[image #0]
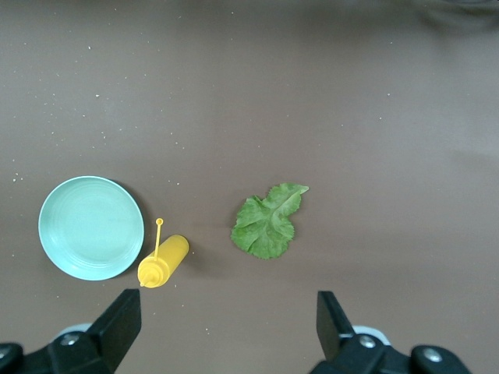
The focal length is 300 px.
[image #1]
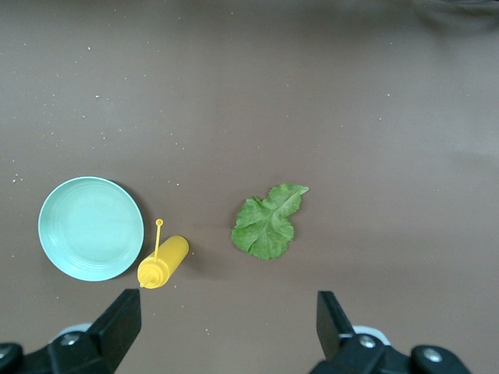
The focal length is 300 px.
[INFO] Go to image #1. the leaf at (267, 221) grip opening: 103 mm.
